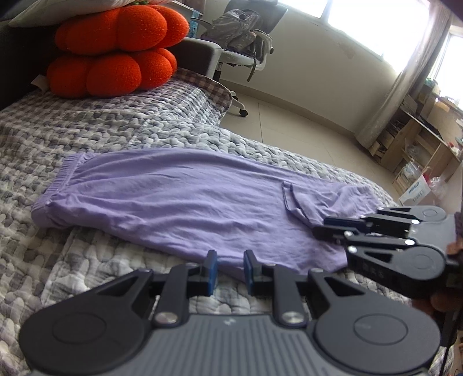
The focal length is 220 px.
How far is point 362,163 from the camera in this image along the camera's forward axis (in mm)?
1753

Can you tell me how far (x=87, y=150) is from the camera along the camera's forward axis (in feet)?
0.859

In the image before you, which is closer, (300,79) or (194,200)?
(194,200)

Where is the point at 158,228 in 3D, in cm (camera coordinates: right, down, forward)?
(-6.0, 2.1, 17.7)

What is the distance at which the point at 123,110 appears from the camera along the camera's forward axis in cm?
33.7

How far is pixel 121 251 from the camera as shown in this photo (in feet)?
0.536

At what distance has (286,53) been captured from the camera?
1.669m

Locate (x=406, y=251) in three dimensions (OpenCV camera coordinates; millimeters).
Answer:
(141, 38, 126)

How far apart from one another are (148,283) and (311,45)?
2317mm

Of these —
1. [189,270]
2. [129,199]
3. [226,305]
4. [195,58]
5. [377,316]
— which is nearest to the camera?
[377,316]

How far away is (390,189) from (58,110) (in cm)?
222.0

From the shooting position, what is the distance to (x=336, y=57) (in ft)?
5.255

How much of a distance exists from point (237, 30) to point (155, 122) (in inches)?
51.60

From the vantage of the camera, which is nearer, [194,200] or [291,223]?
[194,200]

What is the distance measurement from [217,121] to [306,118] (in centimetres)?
180.1

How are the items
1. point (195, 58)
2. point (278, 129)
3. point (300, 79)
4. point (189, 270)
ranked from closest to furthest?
point (189, 270)
point (195, 58)
point (278, 129)
point (300, 79)

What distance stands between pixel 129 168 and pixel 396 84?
2.562m

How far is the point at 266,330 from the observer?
0.180ft

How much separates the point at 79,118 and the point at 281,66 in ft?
6.710

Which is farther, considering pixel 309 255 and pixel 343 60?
pixel 343 60

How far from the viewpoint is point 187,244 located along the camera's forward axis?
0.584 feet

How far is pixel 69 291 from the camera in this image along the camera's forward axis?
123 mm

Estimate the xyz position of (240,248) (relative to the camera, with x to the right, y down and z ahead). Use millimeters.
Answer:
(10, 42, 199)
